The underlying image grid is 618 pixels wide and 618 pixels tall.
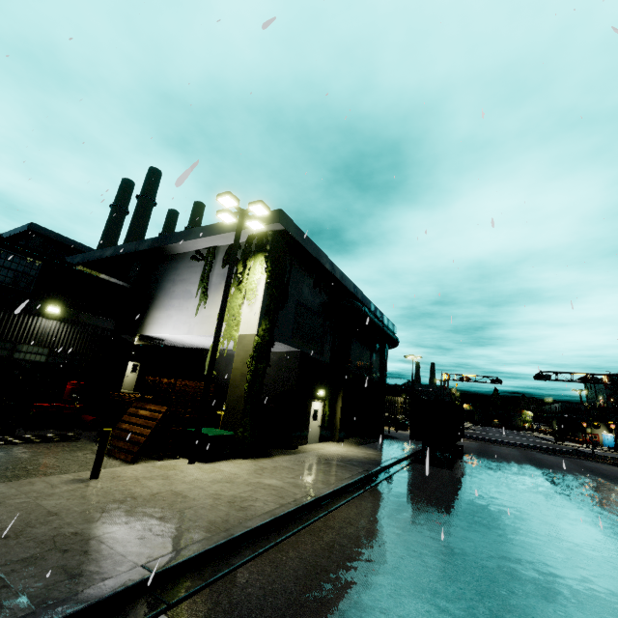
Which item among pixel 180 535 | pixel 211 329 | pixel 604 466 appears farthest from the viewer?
pixel 604 466

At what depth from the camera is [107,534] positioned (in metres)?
5.27

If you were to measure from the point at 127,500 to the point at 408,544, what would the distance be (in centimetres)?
634

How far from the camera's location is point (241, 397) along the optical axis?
12555 mm

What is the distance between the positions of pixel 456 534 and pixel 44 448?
13217 mm

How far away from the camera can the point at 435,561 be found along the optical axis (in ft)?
20.8

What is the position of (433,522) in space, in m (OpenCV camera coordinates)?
(3.42, 5.90, 8.52)

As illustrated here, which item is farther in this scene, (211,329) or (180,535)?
(211,329)

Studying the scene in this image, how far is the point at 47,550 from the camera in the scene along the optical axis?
15.1 ft

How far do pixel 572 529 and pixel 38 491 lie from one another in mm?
14437

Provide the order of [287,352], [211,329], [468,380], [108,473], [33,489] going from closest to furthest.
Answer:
[33,489]
[108,473]
[211,329]
[287,352]
[468,380]

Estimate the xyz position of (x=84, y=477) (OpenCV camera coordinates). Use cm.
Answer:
(-573, 430, 788)

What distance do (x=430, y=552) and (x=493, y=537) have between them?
2.63m

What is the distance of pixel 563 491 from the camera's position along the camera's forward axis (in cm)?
1486

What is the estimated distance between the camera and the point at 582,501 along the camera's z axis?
1334 centimetres

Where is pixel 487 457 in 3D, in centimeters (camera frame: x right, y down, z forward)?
(1422, 1183, 2466)

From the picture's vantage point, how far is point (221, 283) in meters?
15.9

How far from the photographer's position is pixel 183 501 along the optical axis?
23.4 ft

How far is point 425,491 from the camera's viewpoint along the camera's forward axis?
1183 cm

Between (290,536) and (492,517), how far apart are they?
7.10 metres

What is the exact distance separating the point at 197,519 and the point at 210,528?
0.47 meters

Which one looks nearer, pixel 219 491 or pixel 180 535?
pixel 180 535

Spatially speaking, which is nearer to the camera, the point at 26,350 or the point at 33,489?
the point at 33,489
